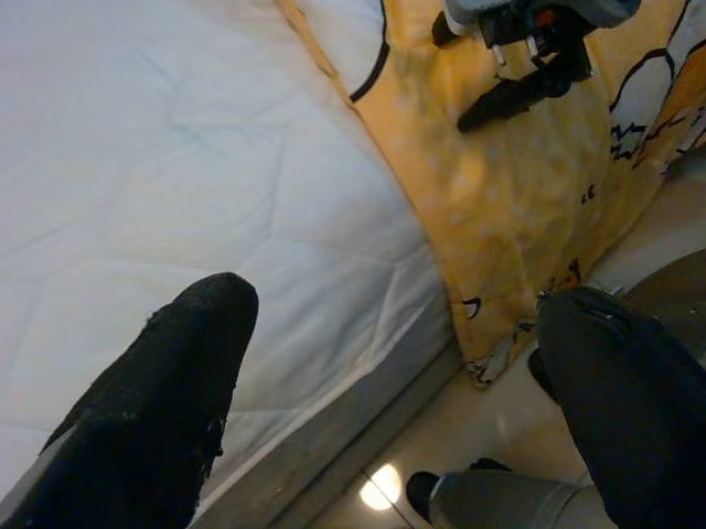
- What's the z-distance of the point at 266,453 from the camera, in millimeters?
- It's roughly 329mm from the lens.
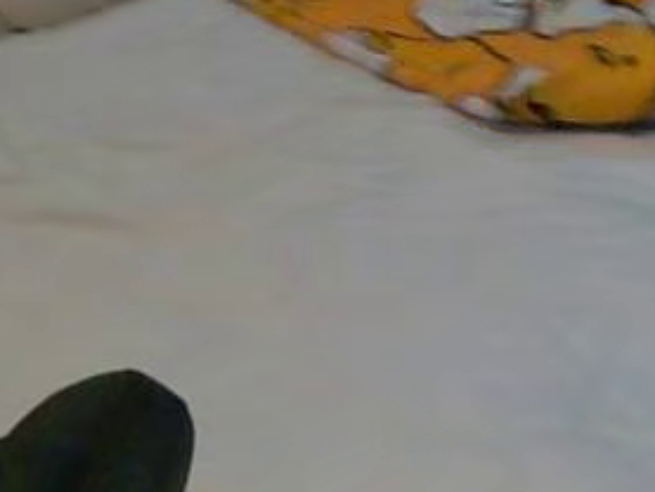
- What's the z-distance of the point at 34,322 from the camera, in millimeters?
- It's roughly 588mm from the lens.
